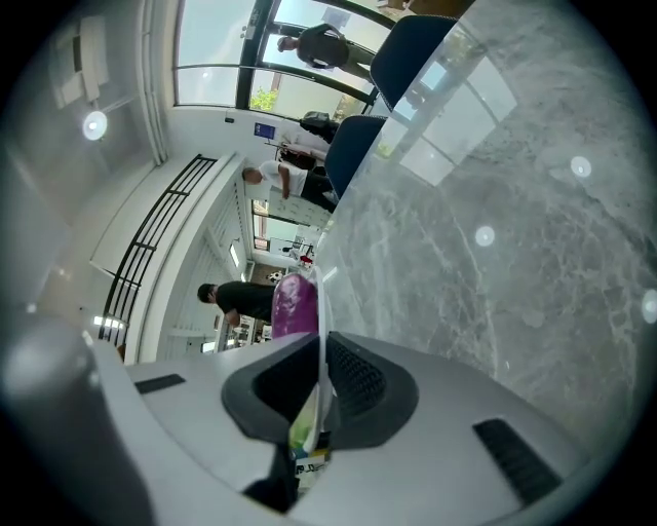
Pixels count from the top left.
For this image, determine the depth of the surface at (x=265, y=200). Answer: 14.3 feet.
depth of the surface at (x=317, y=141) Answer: 8.9 feet.
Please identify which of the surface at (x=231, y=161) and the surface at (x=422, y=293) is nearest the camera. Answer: The surface at (x=422, y=293).
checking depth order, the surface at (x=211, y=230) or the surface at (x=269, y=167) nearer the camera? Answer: The surface at (x=269, y=167).
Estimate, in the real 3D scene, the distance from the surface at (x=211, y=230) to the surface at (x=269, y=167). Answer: 6.8 feet.
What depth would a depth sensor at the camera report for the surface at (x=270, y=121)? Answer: 8.0 feet.
